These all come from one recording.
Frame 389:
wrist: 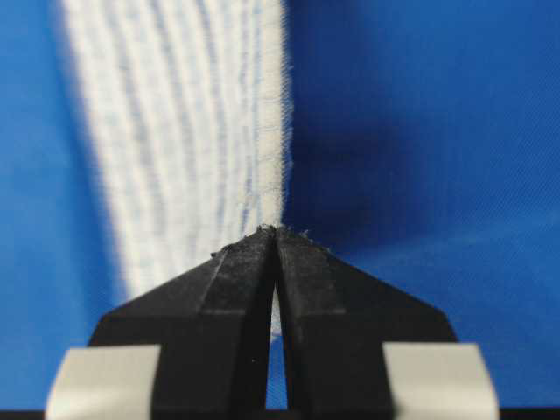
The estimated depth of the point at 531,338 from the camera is 26 centimeters.
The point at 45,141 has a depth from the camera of 30 centimeters.
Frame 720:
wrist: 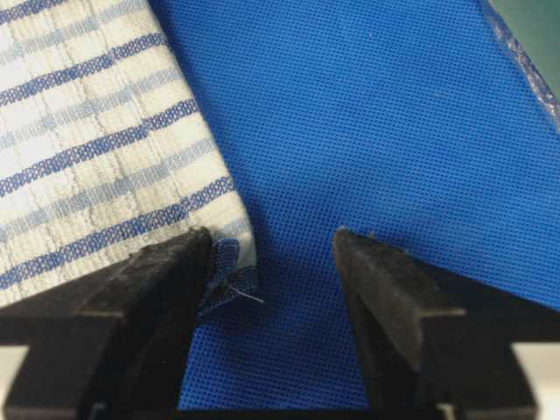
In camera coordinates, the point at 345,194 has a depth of 17 centimeters.
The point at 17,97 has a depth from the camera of 17 centimeters.
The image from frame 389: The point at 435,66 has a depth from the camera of 28 centimeters.
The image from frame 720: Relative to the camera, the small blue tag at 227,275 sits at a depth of 16 centimeters.
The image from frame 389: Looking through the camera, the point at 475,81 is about 28 centimeters away.
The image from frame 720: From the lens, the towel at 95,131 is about 16 centimeters away.
